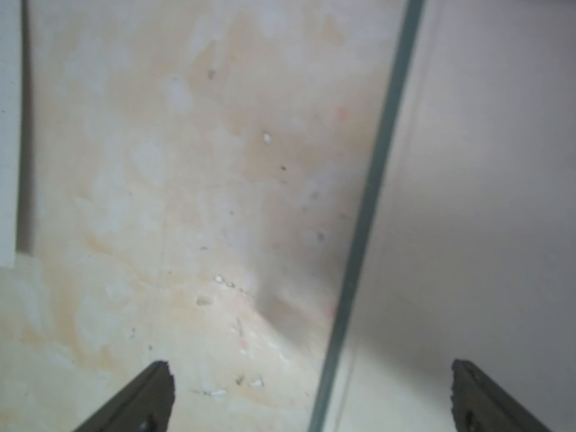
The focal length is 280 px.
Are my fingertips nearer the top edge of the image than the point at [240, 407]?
Yes.
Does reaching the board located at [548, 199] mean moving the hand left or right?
Right.
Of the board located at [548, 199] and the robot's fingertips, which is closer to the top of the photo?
The board located at [548, 199].
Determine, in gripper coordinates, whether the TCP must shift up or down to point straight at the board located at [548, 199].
Up.
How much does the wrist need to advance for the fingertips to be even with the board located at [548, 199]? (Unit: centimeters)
2.2 centimeters.
